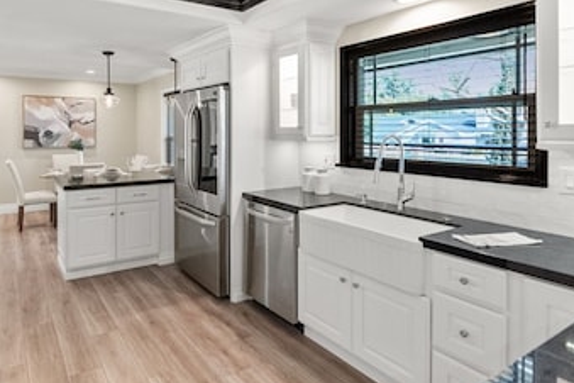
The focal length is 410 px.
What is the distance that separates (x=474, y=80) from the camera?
8.94ft

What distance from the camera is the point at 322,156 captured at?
3580mm

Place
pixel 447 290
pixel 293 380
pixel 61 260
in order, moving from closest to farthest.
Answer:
pixel 447 290 → pixel 293 380 → pixel 61 260

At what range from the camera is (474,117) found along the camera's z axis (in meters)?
2.76

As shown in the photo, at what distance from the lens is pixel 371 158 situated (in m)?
3.37

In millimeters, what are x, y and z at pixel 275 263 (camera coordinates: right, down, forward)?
(-126, 513, 3195)

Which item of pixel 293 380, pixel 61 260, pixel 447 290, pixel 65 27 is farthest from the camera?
pixel 61 260

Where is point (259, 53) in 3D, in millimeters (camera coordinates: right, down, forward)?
(-253, -1223, 3435)

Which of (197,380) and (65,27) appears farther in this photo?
(65,27)

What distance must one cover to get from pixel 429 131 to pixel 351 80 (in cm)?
77

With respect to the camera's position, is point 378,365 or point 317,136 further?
point 317,136

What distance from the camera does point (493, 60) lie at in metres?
2.62

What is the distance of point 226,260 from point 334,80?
69.1 inches

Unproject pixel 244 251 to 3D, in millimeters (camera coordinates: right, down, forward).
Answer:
(-392, 479, 3514)

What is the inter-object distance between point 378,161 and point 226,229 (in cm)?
135

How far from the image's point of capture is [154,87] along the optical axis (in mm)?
6861

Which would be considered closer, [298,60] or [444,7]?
[444,7]

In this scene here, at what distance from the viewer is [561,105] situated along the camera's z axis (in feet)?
6.71

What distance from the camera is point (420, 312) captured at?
229 cm

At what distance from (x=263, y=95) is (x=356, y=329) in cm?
195

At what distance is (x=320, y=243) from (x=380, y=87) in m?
1.34

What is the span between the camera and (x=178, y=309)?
3.33 meters

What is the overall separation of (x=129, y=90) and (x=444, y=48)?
20.4 ft
